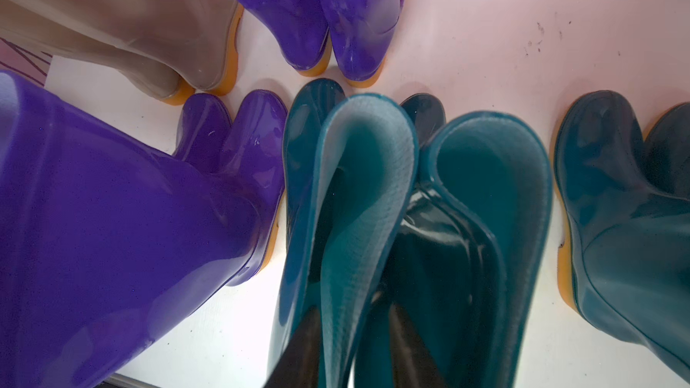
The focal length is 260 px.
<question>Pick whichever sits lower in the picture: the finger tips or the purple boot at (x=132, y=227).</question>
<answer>The finger tips.</answer>
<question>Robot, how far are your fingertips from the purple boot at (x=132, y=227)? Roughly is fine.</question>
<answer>Approximately 0.16 meters.</answer>
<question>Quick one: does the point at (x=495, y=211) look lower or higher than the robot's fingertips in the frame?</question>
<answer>Higher.</answer>
